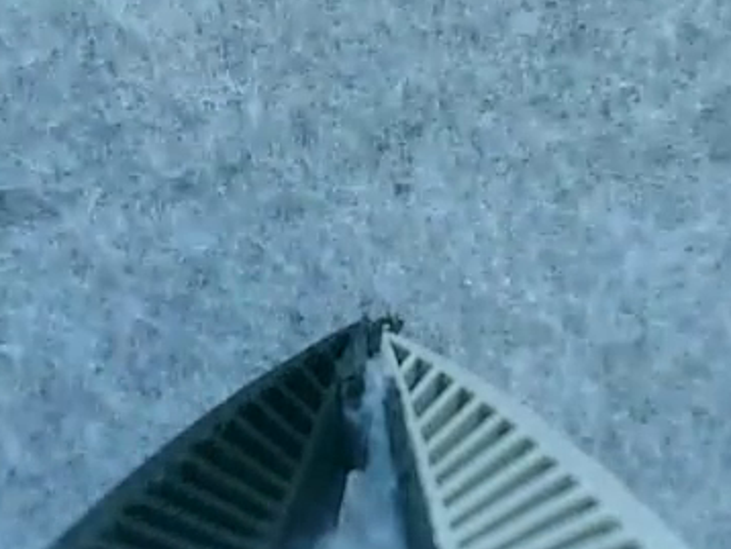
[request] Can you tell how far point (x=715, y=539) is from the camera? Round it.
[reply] It's 5 in away.
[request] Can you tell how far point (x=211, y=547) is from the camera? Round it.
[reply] It's 4 in away.
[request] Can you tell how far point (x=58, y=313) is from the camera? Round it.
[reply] It's 6 in away.
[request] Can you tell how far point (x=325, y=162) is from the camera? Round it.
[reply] It's 5 in away.
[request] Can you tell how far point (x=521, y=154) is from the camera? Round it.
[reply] It's 5 in away.
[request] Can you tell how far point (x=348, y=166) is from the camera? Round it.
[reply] It's 5 in away.
